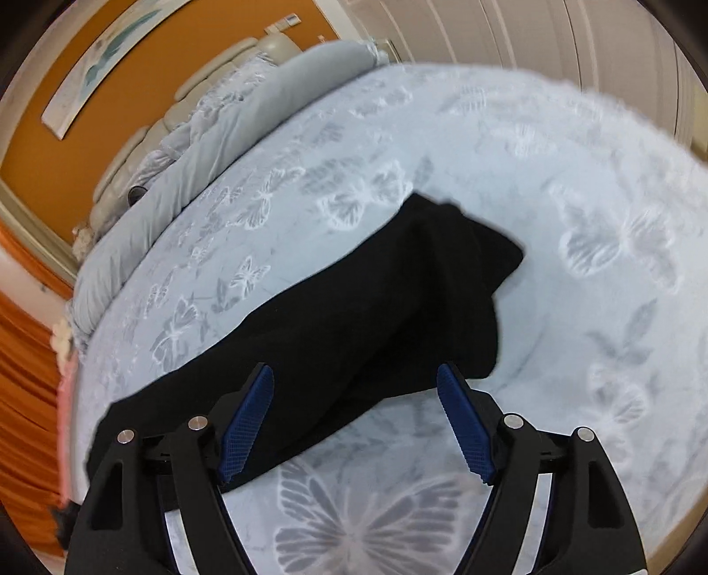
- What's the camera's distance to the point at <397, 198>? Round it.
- Approximately 11 inches.
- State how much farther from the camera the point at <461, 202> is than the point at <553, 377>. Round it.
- My estimate is 4 inches.
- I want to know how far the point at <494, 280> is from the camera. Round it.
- Approximately 7 inches.
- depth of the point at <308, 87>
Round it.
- 24 inches, roughly.
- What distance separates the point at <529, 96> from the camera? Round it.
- 10 inches from the camera.
